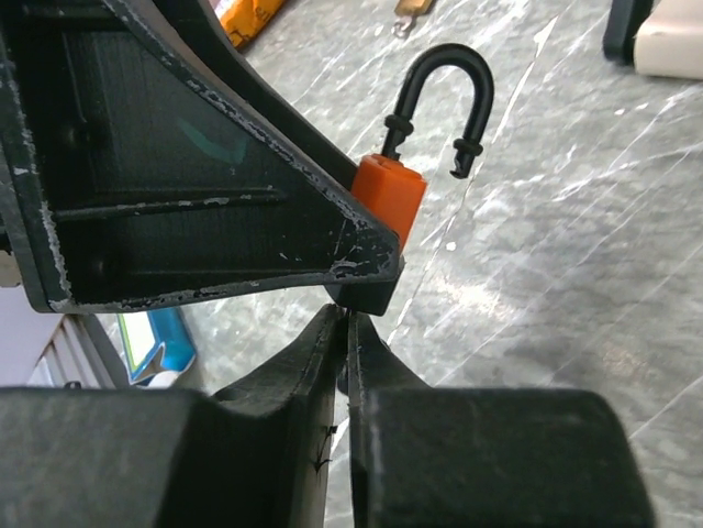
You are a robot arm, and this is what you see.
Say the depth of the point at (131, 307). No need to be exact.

Somewhere near 10 centimetres.

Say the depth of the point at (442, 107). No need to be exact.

Somewhere near 33 centimetres.

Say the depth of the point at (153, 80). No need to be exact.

Somewhere near 9 centimetres.

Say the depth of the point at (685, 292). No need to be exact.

Somewhere near 19 centimetres.

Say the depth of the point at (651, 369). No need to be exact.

Somewhere near 19 centimetres.

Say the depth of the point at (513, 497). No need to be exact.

Somewhere near 3 centimetres.

